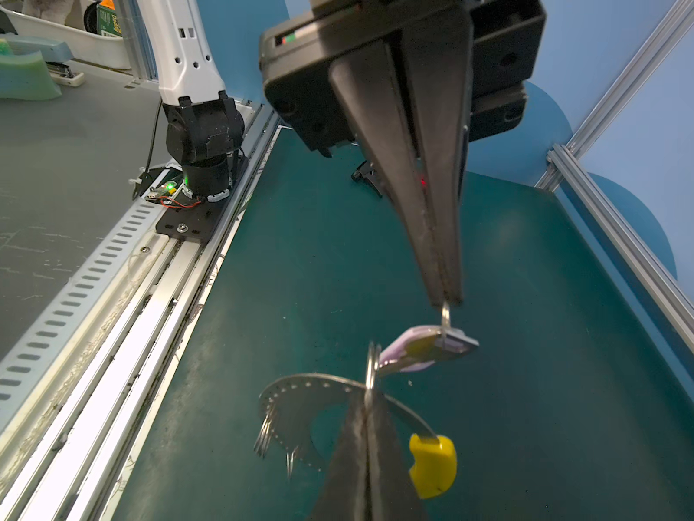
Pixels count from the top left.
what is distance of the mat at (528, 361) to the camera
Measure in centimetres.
40.7cm
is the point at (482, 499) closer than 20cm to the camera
no
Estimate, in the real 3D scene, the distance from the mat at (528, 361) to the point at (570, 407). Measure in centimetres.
6.5cm
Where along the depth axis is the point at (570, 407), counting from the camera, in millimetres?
378mm
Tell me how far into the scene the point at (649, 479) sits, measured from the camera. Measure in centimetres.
34.3cm
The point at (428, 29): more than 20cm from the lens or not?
no
